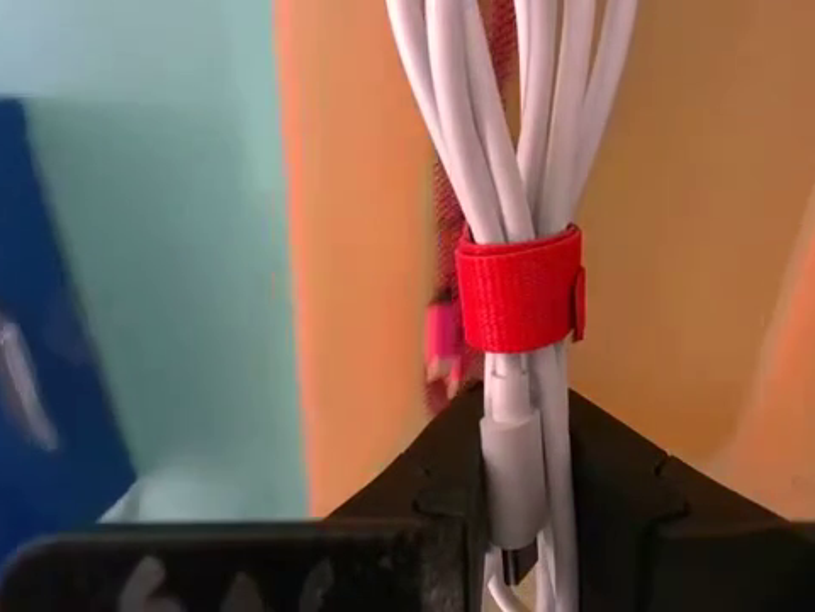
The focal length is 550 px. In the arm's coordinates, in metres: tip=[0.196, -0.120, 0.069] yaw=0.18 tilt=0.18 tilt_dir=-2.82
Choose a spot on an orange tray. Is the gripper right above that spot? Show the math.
Orange tray: at (737, 255)
Where the gripper would land: (521, 406)
Error right in the image ≈ 0.058 m
Error up in the image ≈ 0.012 m
Image right, in the arm's axes = (cos(yaw), sin(yaw)) = (cos(0.18), sin(0.18)) = (0.984, 0.179)
Image up, in the arm's axes = (-sin(yaw), cos(yaw)) = (-0.179, 0.984)
Move = error right · image right + error up · image up = 0.058 · (0.984, 0.179) + 0.012 · (-0.179, 0.984) = (0.055, 0.022) m
Target = tip + move = (0.196, -0.120) + (0.055, 0.022) = (0.251, -0.098) m
Distance to move = √(0.055² + 0.022²) = 0.059 m
Lined up (within 0.02 m)? 0.059 ≥ 0.02, so no
